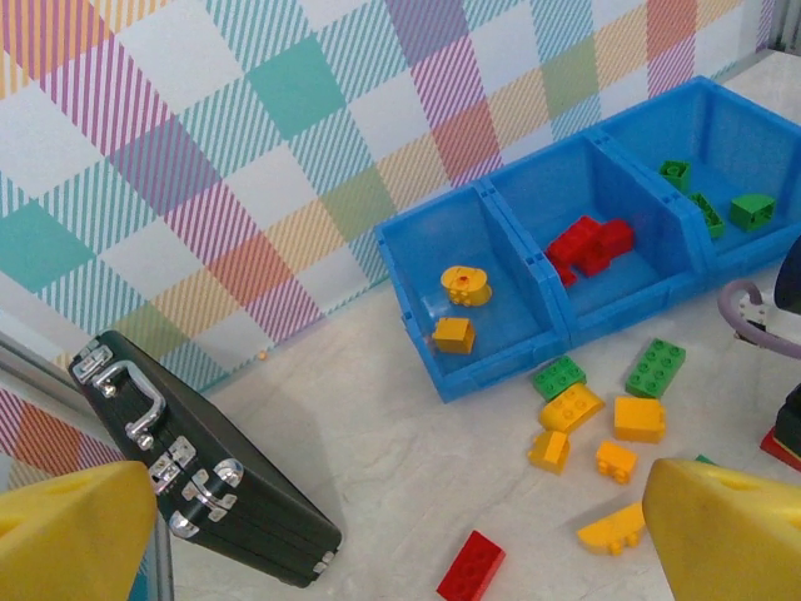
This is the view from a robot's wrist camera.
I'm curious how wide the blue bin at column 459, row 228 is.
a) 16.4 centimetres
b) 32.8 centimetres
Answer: a)
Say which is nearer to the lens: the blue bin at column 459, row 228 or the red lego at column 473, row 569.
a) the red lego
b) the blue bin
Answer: a)
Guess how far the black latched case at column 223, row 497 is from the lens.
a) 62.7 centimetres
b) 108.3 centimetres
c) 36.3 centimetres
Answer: c)
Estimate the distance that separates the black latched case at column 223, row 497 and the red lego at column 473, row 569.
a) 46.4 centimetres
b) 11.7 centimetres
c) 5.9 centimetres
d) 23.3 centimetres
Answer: d)
